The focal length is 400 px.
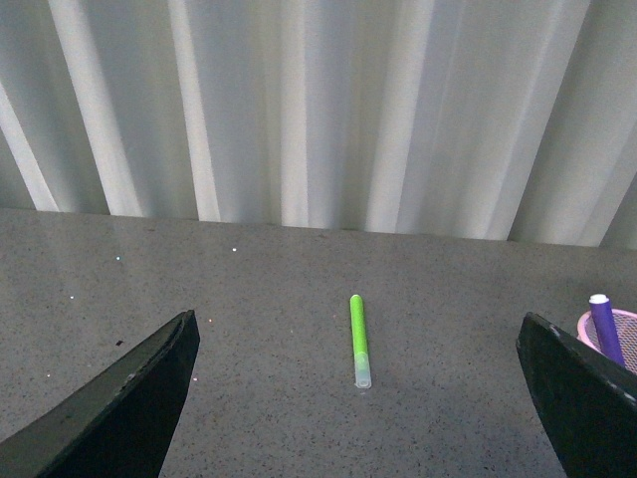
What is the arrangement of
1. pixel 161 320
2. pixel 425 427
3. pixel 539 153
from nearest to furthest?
1. pixel 425 427
2. pixel 161 320
3. pixel 539 153

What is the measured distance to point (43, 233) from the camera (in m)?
0.643

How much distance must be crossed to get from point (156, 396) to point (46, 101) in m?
0.725

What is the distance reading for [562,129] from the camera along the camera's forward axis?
0.596 metres

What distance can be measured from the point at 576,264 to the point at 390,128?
0.368 metres

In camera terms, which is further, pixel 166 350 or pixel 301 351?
pixel 301 351

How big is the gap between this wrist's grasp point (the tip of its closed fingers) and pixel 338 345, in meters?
0.368

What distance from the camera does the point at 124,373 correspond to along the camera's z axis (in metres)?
0.074

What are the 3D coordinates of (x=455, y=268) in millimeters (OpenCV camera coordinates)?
(208, 36, 602)

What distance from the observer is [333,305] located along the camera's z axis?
51.7 centimetres

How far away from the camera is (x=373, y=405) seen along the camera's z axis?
0.390 meters

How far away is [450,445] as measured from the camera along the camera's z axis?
1.170ft

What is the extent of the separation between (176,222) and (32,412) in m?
0.379

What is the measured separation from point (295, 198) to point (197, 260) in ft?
0.607

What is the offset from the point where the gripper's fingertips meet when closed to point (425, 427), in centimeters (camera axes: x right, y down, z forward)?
(9.2, 15.1, 27.0)

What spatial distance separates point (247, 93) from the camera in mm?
595

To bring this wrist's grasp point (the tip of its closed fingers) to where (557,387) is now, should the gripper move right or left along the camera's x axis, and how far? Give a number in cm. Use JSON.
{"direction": "right", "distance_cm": 4.3}

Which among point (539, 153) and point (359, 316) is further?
point (539, 153)

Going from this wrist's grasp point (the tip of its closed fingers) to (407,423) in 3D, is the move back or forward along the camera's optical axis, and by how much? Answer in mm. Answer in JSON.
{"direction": "forward", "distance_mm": 273}

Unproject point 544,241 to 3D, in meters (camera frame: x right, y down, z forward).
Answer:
(0.394, -0.006, 0.686)

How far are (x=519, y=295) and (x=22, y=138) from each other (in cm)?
79.1

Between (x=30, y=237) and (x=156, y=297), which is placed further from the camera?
(x=30, y=237)

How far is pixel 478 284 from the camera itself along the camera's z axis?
569 mm

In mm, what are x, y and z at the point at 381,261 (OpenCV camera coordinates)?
(97, 25, 609)

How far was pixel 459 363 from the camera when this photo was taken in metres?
0.440

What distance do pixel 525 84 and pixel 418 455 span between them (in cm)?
47.9

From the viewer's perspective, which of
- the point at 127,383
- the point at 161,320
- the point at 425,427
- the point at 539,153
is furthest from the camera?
the point at 539,153
